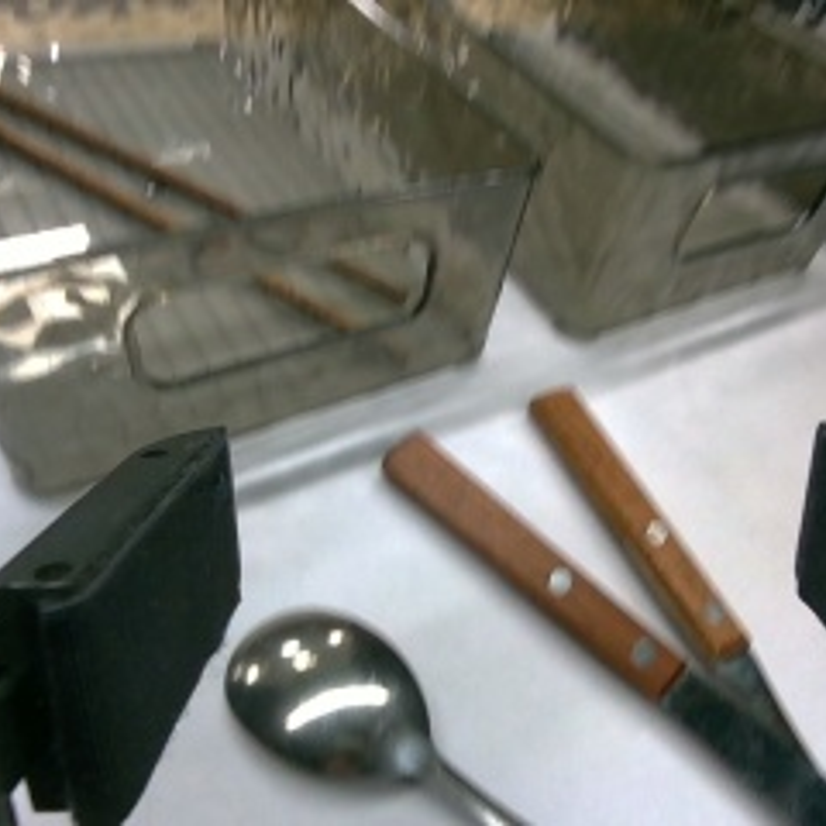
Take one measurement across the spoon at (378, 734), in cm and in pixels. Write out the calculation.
Actual size ≈ 2.6 cm
Edge pixels: (356, 779), (410, 672)
Apparent size = √((410 − 356)² + (779 − 672)²) = 120 px
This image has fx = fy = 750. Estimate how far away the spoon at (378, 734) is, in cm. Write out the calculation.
Depth = focal length × actual size ÷ apparent size = 750 × 2.6 ÷ 120 = 16.2 cm
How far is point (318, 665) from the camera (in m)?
0.176
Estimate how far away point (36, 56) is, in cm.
34.8
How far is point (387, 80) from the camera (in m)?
0.265
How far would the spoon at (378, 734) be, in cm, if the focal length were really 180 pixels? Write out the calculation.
Depth = focal length × actual size ÷ apparent size = 180 × 2.6 ÷ 120 = 3.9 cm
